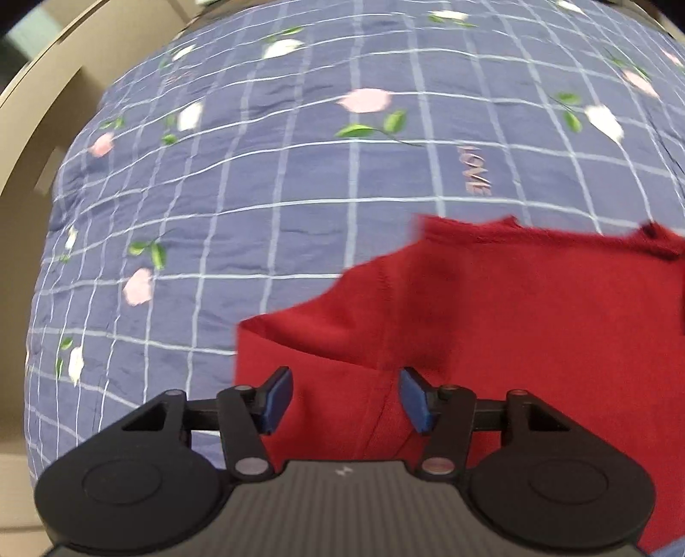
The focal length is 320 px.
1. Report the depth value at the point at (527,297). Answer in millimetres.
179 millimetres.
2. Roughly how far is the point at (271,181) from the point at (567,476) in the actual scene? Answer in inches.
12.0 inches.
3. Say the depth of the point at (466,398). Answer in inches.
3.6 inches.
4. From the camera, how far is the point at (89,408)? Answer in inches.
10.7 inches.
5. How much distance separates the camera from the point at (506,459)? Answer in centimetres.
5.7 centimetres.
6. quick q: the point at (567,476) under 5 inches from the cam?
Yes.
